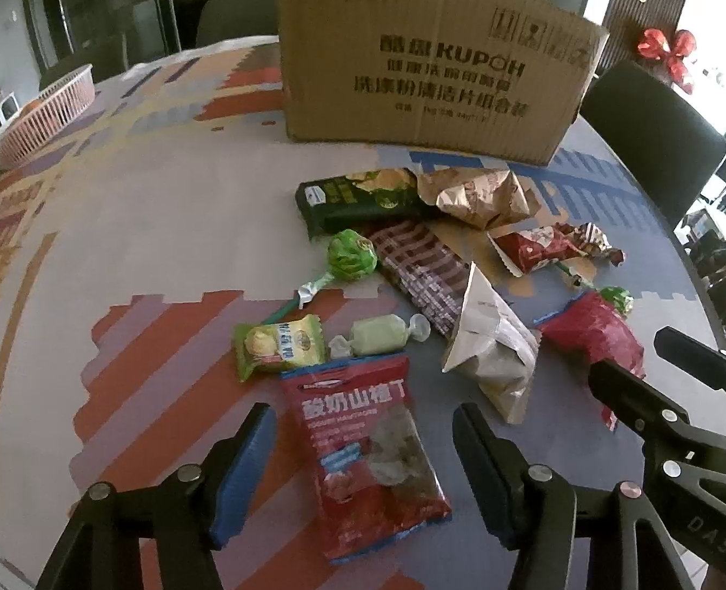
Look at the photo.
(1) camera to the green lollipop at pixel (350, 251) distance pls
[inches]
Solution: Measured from the camera, the green lollipop at pixel (350, 251) is 6.4 inches away.
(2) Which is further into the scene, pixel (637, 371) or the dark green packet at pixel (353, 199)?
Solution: Of pixel (637, 371) and the dark green packet at pixel (353, 199), the more distant from the viewpoint is the dark green packet at pixel (353, 199).
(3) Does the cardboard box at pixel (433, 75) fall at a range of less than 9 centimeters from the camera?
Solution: No
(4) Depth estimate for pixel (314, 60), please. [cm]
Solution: In this image, the depth of pixel (314, 60) is roughly 18.7 centimeters.
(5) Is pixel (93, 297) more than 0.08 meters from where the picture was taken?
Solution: Yes
